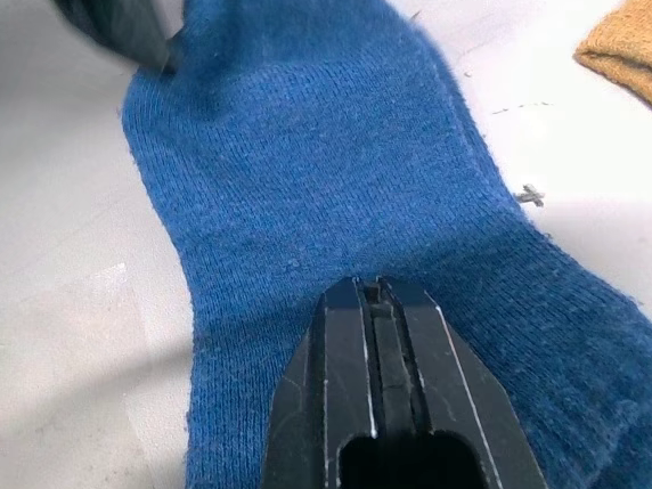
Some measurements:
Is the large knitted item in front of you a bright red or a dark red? Neither, it's blue.
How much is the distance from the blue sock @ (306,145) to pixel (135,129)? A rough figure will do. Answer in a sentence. The direct distance between the blue sock @ (306,145) and pixel (135,129) works out to 4 centimeters.
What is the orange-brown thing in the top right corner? It looks like a piece of soft fabric, only partly in view.
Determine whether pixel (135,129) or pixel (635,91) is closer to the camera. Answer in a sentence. Of the two, pixel (135,129) and pixel (635,91), the one nearest the camera is pixel (135,129).
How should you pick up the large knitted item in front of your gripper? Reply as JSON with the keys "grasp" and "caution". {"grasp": "pinch a fold of the fabric between the fingers", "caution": "lift gently so the knit does not snag or stretch"}
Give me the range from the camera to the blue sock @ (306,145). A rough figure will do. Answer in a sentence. The range from the camera to the blue sock @ (306,145) is 11 centimeters.
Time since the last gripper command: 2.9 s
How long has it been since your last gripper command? It has been 2.9 s since the last gripper command.
